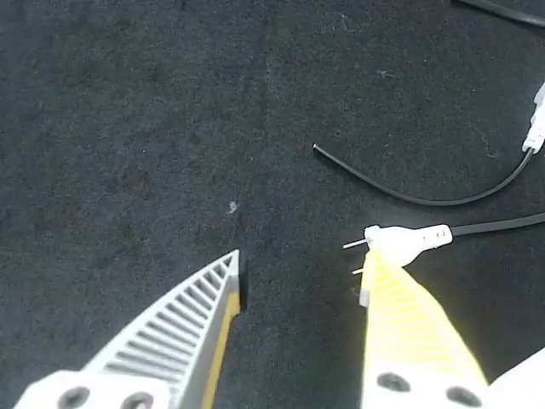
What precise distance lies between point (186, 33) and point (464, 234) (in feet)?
0.602

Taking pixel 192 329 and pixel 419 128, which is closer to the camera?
pixel 192 329

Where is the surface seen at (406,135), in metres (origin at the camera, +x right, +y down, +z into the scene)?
(0.076, -0.034, 0.205)

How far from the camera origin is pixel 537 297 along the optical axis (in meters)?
0.183

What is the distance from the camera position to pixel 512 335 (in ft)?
0.584

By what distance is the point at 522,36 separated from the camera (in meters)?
0.224

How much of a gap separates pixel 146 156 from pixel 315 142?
8.8 centimetres

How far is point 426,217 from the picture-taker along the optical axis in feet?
0.632

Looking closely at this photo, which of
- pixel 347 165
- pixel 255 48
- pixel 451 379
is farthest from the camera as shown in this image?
pixel 255 48

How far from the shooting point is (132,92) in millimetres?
211

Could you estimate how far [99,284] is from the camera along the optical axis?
18.3cm

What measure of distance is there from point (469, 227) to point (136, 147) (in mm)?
172

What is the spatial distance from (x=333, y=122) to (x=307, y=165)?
1.13 inches

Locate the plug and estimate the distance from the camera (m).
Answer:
(400,240), 0.178 m

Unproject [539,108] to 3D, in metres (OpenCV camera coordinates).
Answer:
(0.141, -0.046, 0.197)

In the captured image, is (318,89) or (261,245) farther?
(318,89)

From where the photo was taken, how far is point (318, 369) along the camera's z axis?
0.173 metres

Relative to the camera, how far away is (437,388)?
0.238 feet
